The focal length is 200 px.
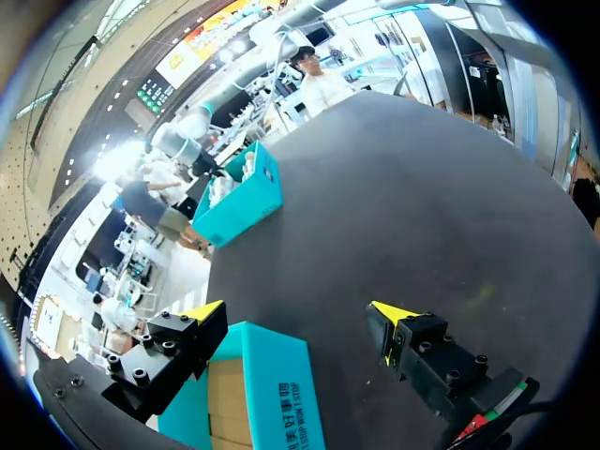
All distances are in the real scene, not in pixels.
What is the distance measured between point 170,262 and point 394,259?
4.355 m

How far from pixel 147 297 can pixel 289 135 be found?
447.3cm

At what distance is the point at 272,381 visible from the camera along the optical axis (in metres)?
0.191

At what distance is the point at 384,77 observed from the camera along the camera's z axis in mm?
3043

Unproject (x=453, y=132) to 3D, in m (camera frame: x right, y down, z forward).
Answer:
(0.424, -0.265, 0.367)

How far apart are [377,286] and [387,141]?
433 millimetres

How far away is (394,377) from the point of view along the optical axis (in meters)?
0.194

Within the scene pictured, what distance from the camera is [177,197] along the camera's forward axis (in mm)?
2481

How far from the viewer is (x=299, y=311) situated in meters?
0.354

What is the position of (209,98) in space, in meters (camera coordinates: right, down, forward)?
(-0.318, -0.471, 0.549)

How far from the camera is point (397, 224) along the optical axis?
1.127 ft

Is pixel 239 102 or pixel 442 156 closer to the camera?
pixel 442 156

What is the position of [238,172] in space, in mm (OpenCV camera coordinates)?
(-280, -268, 883)

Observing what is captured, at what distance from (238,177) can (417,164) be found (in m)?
0.767

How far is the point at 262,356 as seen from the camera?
206 mm

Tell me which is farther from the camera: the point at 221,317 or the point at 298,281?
the point at 298,281

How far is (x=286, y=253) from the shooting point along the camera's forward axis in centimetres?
47.2

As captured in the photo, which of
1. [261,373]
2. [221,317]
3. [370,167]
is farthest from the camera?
[370,167]

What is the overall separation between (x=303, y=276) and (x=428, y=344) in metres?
0.356

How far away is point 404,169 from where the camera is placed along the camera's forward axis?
408 mm

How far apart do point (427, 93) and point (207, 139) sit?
17.892 ft

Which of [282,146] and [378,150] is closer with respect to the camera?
[378,150]

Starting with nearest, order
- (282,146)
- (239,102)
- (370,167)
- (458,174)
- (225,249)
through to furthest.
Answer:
(458,174) → (370,167) → (225,249) → (282,146) → (239,102)
